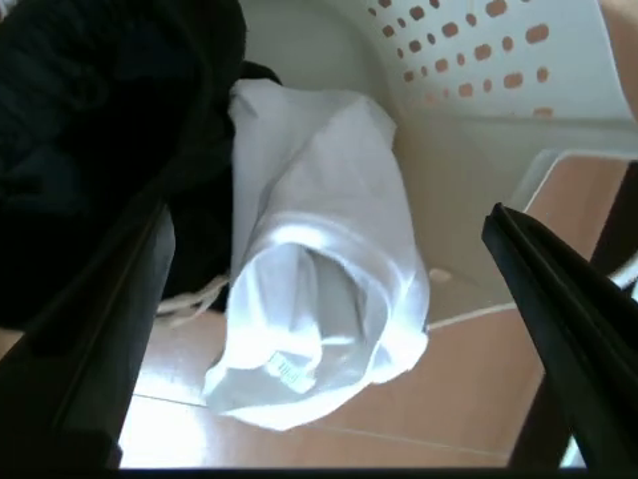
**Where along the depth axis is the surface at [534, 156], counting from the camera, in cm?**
40.8cm

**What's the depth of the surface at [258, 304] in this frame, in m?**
0.293m

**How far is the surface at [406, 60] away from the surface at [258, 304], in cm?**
40.2cm

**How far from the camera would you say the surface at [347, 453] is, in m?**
0.739m

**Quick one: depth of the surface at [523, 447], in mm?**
830mm

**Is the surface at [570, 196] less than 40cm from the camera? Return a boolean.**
false

